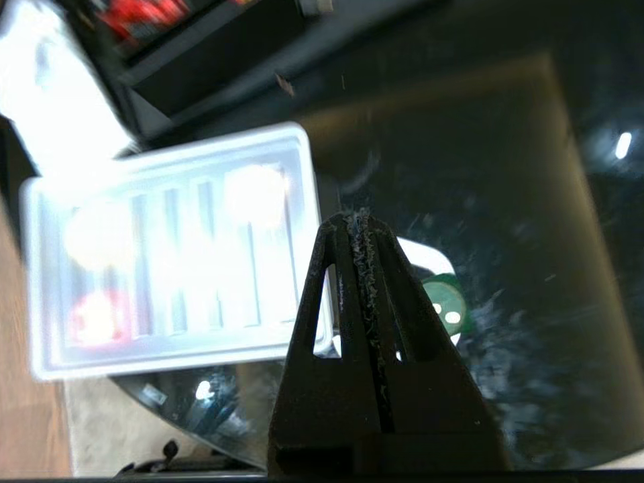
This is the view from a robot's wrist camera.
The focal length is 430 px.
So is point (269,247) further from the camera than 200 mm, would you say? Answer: yes
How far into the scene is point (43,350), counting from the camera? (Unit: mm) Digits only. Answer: 370
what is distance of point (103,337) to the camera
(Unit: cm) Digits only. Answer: 39.8
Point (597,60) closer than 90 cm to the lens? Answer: yes
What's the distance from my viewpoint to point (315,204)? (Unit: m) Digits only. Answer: 0.379
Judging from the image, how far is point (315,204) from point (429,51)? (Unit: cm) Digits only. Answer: 18.8
